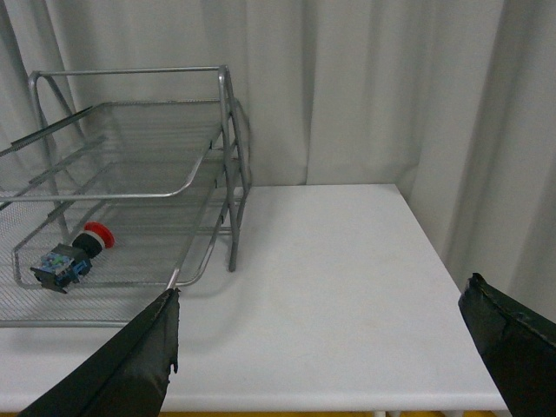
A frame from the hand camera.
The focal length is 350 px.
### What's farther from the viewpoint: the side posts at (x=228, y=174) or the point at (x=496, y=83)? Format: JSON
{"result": "point at (x=496, y=83)"}

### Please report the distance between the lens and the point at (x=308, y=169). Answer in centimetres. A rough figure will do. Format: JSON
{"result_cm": 73}

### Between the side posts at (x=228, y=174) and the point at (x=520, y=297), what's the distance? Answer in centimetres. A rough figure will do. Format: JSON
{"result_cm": 69}

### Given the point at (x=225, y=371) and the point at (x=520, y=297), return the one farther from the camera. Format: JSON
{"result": "point at (x=520, y=297)"}

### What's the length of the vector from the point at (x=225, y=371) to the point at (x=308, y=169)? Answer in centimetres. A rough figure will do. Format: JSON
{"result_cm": 46}

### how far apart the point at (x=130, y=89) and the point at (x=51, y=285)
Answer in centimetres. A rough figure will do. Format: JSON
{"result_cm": 41}

